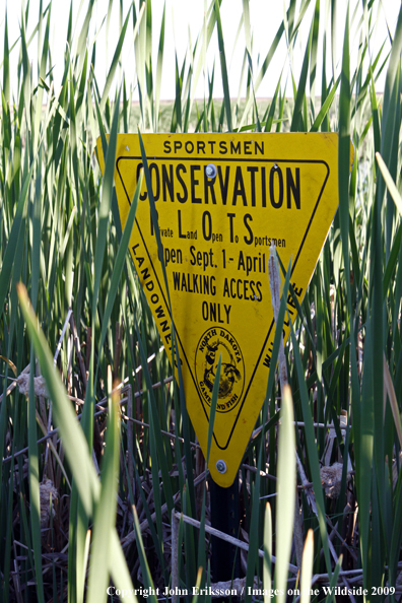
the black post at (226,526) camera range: 98 cm.
